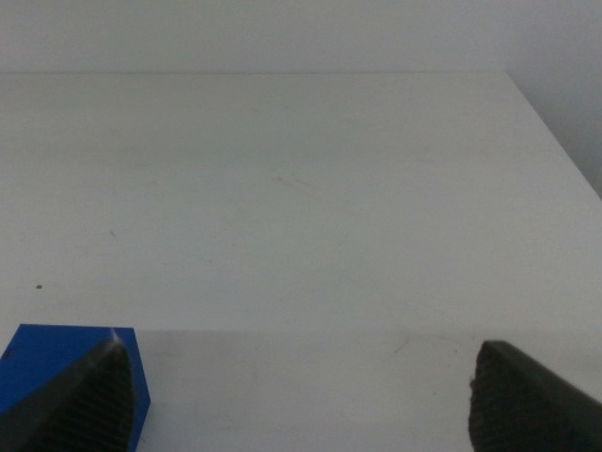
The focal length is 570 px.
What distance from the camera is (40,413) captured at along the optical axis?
0.082 m

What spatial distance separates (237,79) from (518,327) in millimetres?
405

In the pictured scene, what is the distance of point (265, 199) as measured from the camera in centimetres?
42.4

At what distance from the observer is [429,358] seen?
0.302 m

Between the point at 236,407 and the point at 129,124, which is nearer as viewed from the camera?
the point at 236,407

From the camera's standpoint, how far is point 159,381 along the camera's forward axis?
0.940 ft

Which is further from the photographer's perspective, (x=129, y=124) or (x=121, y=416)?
(x=129, y=124)

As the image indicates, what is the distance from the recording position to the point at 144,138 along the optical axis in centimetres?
49.8

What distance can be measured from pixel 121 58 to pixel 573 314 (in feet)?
1.653

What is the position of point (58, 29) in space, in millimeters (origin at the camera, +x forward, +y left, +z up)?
(590, 256, 207)

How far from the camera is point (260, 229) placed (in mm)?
394

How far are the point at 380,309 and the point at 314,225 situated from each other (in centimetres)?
9.0

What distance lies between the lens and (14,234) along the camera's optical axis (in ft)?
1.255

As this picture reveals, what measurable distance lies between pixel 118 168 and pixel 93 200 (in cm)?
4.7

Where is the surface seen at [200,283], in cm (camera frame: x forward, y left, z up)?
(34.7, 6.2, -3.5)

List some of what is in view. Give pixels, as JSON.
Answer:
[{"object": "blue cube", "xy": [48, 376]}]

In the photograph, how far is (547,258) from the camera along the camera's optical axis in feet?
1.218

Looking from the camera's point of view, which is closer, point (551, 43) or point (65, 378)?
point (65, 378)
